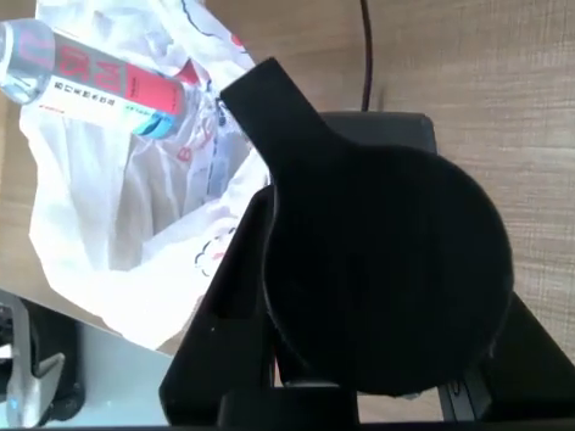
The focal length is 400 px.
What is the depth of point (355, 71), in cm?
30.7
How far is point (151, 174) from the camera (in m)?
0.426
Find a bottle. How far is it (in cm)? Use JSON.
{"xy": [55, 74], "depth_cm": 26.3}
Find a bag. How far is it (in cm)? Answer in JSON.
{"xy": [141, 199], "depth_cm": 43.1}
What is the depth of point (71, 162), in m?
0.424
